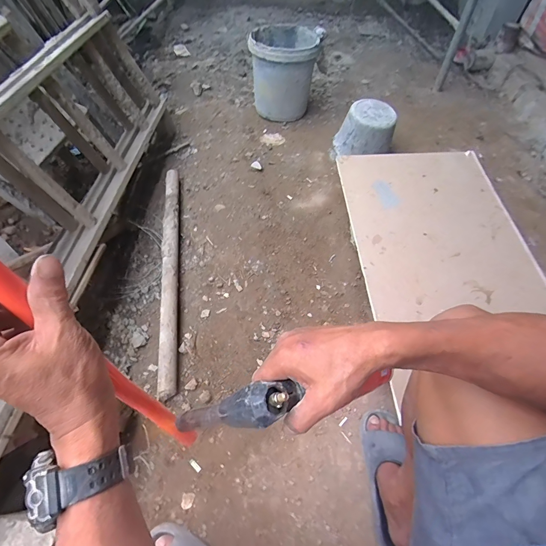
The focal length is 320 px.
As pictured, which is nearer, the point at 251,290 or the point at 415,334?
the point at 415,334

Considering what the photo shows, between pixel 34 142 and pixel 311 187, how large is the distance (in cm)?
96.0

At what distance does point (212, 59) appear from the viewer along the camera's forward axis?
6.097 ft

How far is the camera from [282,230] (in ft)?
3.794

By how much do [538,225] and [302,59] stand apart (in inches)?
42.69

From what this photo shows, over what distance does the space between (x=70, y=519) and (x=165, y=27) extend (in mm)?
2564

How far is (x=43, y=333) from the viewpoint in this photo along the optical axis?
0.786 feet

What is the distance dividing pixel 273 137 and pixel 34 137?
0.891 metres

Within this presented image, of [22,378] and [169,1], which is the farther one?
[169,1]

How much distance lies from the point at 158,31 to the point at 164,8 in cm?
38.0

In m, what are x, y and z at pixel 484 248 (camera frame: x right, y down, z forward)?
(0.538, -0.062, 0.820)

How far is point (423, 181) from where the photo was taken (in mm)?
939

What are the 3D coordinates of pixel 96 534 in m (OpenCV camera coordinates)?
(-0.121, 0.179, 0.221)

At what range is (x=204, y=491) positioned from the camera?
0.729 metres

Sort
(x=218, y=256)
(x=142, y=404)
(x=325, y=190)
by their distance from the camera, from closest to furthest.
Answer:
(x=142, y=404), (x=218, y=256), (x=325, y=190)

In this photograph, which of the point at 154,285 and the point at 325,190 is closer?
the point at 154,285

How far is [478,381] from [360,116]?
1141mm

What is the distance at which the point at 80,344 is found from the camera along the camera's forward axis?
0.821 ft

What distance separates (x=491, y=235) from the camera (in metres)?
0.834

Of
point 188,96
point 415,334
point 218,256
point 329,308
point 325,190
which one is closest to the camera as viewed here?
point 415,334

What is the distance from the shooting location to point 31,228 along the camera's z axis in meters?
1.166

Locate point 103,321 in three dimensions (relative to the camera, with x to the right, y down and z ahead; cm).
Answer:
(-50.7, 14.5, 96.4)

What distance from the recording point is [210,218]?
118.5cm
